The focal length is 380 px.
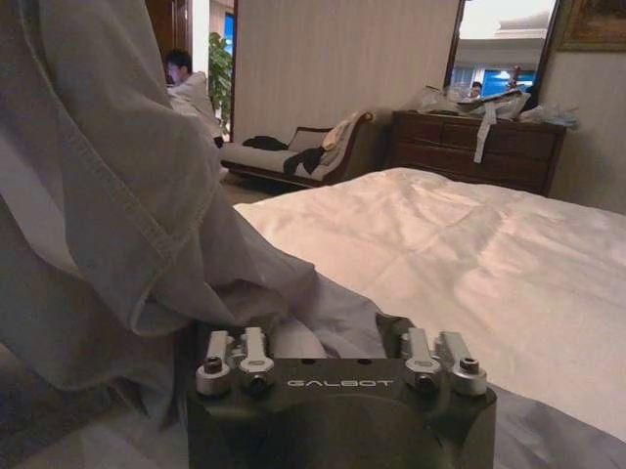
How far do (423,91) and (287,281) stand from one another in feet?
9.686

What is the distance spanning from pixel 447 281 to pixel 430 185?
886mm

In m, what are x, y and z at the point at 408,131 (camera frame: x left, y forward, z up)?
(-0.770, 2.939, 0.812)

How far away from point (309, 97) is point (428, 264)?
11.867 feet

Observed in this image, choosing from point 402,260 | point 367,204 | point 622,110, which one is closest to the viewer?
point 402,260

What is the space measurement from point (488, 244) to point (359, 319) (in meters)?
0.491

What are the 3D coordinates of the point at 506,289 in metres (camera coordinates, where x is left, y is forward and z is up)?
(-0.272, 0.523, -0.073)

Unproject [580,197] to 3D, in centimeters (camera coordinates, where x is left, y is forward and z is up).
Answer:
(-203.2, 282.7, 29.1)

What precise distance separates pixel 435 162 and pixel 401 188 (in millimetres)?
1858

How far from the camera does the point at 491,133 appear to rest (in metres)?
2.628

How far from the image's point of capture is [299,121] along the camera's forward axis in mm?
3999

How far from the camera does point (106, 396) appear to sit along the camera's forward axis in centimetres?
28.0

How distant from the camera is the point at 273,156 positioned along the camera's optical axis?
3.432 metres

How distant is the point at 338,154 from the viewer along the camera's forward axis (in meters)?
3.050

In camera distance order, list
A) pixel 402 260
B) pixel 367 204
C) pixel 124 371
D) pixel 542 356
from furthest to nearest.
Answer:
pixel 367 204 > pixel 402 260 > pixel 542 356 > pixel 124 371

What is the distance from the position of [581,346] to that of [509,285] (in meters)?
0.133

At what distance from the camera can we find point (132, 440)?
9.95 inches

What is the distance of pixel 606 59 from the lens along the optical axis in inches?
101.81

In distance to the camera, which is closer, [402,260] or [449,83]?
[402,260]

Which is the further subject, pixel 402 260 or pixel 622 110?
pixel 622 110

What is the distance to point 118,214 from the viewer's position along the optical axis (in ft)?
0.591

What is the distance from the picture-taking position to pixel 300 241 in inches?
24.48

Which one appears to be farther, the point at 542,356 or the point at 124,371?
the point at 542,356
